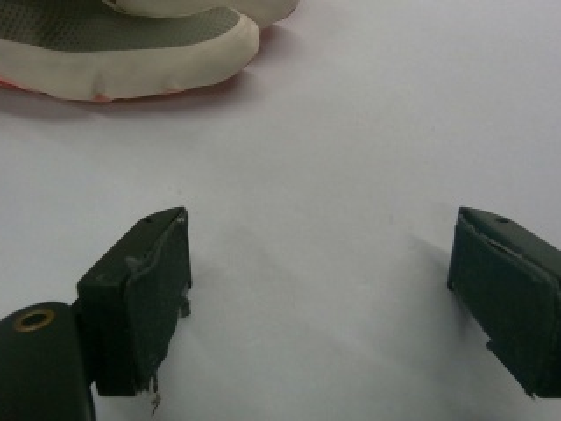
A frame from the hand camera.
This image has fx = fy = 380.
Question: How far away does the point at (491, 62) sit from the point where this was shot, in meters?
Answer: 0.156 meters, roughly.

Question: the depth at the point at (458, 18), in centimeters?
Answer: Roughly 16.9 centimeters.

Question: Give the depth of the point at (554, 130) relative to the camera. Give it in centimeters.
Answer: Close to 14.0 centimeters.

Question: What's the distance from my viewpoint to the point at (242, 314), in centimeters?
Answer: The depth is 10.8 centimeters.

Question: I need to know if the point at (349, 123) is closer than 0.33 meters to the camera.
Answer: Yes.

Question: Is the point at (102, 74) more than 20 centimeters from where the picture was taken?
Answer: No.

